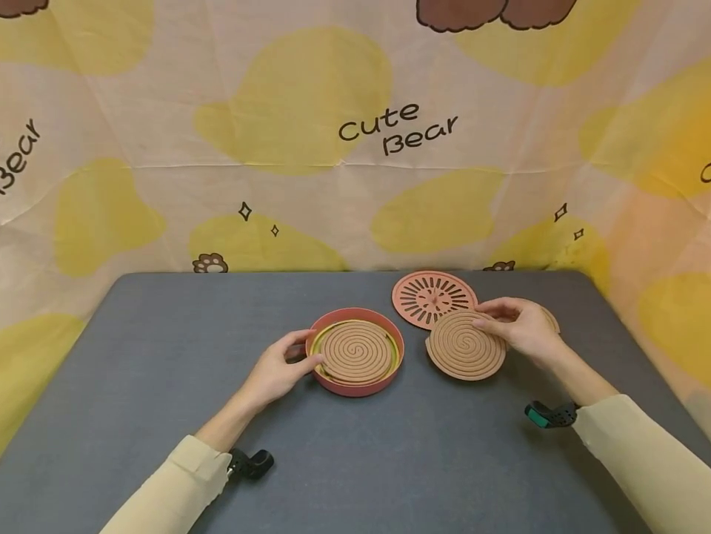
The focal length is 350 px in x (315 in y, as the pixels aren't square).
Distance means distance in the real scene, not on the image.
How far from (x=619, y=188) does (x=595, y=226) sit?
0.297ft

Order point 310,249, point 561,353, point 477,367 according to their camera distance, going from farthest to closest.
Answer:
point 310,249
point 477,367
point 561,353

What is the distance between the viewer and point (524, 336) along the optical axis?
1.653 ft

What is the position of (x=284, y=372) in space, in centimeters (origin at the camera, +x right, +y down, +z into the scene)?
(-10.1, 16.6, 49.0)

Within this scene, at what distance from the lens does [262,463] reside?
44.7 cm

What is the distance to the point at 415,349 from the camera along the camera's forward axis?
2.031 feet

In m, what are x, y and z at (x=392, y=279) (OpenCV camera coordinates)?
(0.082, 0.030, 0.783)

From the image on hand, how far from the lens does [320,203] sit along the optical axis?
657 millimetres

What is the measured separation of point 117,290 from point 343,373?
511 millimetres

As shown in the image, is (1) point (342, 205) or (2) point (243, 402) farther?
(1) point (342, 205)

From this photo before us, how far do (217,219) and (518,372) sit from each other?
613 millimetres

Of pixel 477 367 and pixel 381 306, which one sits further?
pixel 381 306

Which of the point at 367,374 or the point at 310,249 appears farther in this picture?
the point at 310,249

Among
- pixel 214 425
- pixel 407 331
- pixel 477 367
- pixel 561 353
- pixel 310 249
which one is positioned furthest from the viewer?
pixel 310 249

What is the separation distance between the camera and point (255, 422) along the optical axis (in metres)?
0.520

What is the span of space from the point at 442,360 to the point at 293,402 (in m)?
0.250

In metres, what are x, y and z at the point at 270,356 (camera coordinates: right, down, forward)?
(-0.125, 0.145, 0.508)

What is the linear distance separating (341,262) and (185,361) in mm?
371

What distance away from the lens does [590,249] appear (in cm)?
75.6

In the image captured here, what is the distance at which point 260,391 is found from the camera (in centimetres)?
46.1

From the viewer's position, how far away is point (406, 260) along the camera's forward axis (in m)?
0.767

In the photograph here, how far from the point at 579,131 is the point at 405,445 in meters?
0.620

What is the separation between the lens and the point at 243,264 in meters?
0.755
